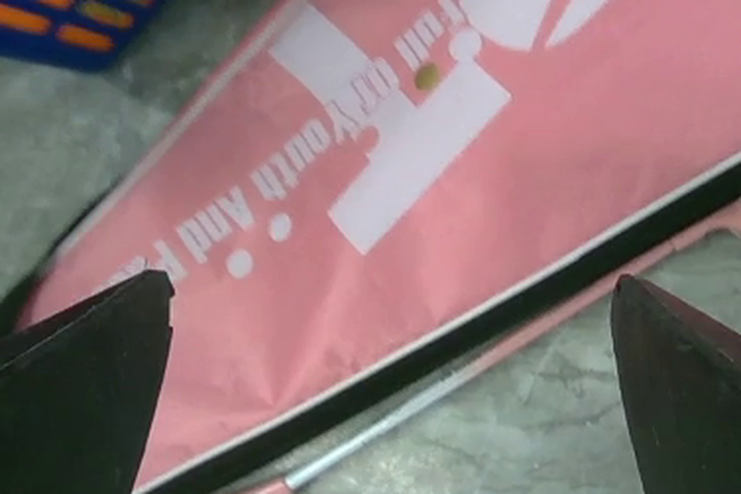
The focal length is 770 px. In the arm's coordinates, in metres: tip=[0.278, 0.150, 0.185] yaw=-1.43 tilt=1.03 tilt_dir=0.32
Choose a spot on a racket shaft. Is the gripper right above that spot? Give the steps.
Racket shaft: pixel (394, 418)
Going straight down, the gripper lands at: (518, 297)
Gap right in the image ~ -0.054 m
Gap up in the image ~ -0.049 m
Image right, in the arm's axes = (cos(yaw), sin(yaw)) = (cos(-1.43), sin(-1.43)) = (0.140, -0.990)
Image up, in the arm's axes = (-sin(yaw), cos(yaw)) = (0.990, 0.140)
Move = gap right * image right + gap up * image up = -0.054 * (0.140, -0.990) + (-0.049) * (0.990, 0.140) = (-0.056, 0.047) m
Goal = tip + move = (0.278, 0.150) + (-0.056, 0.047) = (0.222, 0.197) m
Distance to move = sqrt((-0.056)**2 + 0.047**2) = 0.073 m
Lined up (within 0.02 m)? 0.073 >= 0.02, so no
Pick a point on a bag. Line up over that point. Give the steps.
Bag: pixel (561, 63)
Going straight down, the gripper lands at: (518, 297)
Gap right in the image ~ 0.018 m
Gap up in the image ~ 0.085 m
Image right, in the arm's axes = (cos(yaw), sin(yaw)) = (cos(-1.43), sin(-1.43)) = (0.140, -0.990)
Image up, in the arm's axes = (-sin(yaw), cos(yaw)) = (0.990, 0.140)
Move = gap right * image right + gap up * image up = 0.018 * (0.140, -0.990) + 0.085 * (0.990, 0.140) = (0.087, -0.006) m
Goal = tip + move = (0.278, 0.150) + (0.087, -0.006) = (0.365, 0.144) m
Distance to move = sqrt(0.087**2 + (-0.006)**2) = 0.087 m
Lined up to begin with (within 0.02 m)? 0.087 >= 0.02, so no
